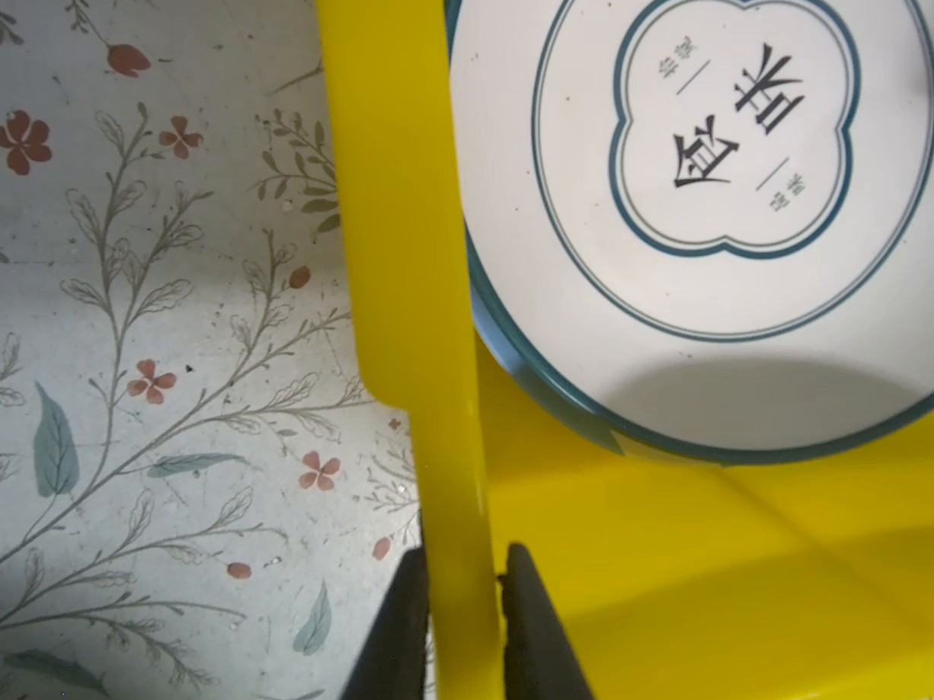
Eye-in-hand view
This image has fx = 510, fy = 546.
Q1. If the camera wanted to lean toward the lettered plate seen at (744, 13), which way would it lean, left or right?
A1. right

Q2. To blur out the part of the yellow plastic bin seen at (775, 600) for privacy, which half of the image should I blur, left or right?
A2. right

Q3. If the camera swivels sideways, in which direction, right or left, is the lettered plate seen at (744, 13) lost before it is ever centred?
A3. left

